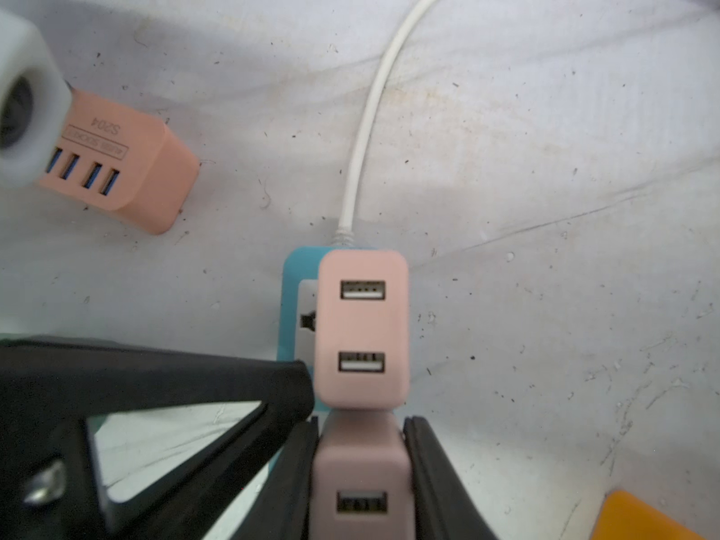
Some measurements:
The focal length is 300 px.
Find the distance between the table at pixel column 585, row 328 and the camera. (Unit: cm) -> 15.9
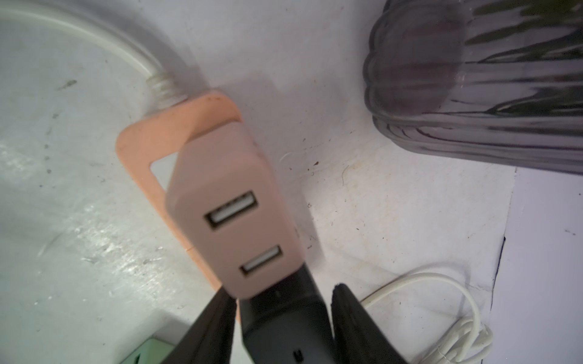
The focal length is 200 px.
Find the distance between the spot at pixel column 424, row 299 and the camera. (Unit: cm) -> 27.7
